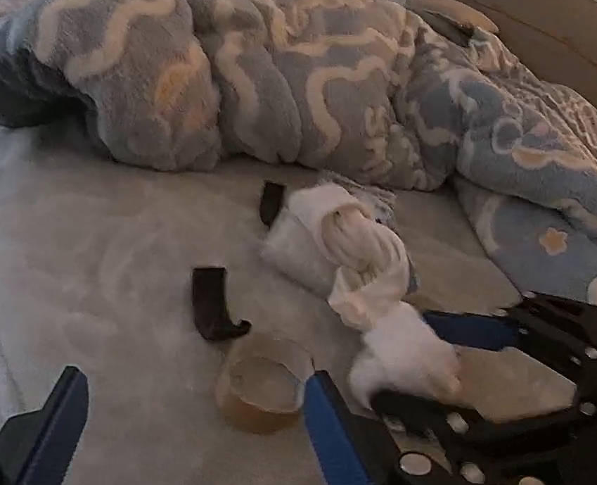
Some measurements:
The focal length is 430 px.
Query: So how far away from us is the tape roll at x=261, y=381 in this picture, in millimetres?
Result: 216
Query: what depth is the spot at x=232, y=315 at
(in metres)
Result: 0.248
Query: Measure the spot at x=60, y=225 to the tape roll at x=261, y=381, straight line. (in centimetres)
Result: 17.3
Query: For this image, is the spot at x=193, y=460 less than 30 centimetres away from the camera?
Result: Yes.
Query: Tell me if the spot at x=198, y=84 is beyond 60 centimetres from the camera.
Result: No.
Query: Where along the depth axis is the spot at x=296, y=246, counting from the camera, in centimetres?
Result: 28.6
